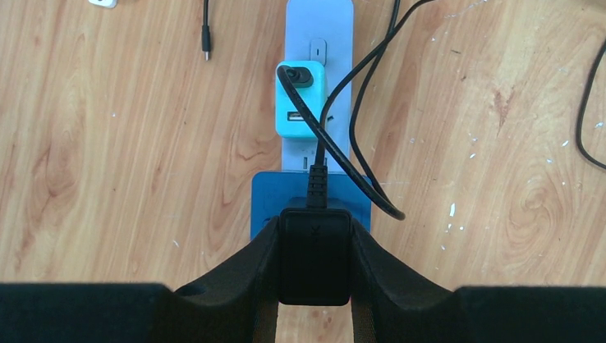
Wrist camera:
Depth comparison of the spot at (28, 73) and the spot at (296, 328): the farther is the spot at (28, 73).
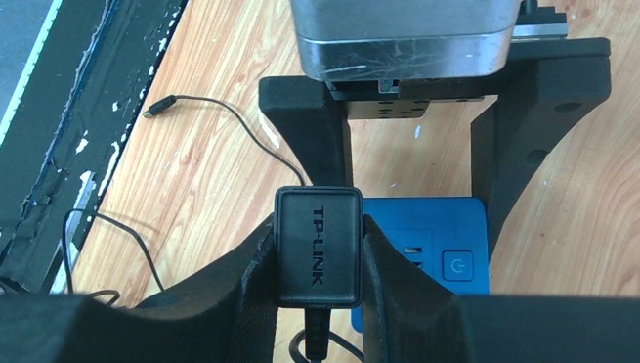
Depth comparison of the spot at (577, 159) and the spot at (447, 36): the farther is the spot at (577, 159).
